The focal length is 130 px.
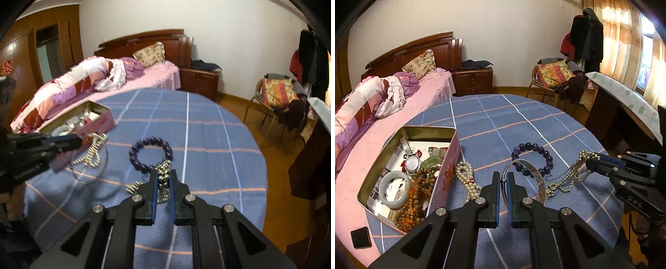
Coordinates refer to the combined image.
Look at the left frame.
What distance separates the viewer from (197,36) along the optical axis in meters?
1.341

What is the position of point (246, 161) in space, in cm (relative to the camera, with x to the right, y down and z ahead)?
(15.6, 3.7, 19.5)

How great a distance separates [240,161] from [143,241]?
0.668ft

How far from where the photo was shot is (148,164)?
0.219 m

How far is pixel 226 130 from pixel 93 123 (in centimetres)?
30.3

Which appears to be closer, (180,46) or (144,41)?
(180,46)

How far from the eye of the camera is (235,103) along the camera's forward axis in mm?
1689

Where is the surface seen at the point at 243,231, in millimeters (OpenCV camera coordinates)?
(42, 46, 42)

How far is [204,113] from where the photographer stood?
320mm

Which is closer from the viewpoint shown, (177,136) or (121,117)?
(177,136)

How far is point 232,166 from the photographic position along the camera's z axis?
19.3 cm

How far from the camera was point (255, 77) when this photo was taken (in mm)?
1364

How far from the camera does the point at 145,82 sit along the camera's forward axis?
1.069 m

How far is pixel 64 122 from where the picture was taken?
11.96 inches

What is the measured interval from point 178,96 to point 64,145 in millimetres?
364

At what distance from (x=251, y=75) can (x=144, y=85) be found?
164.8 centimetres
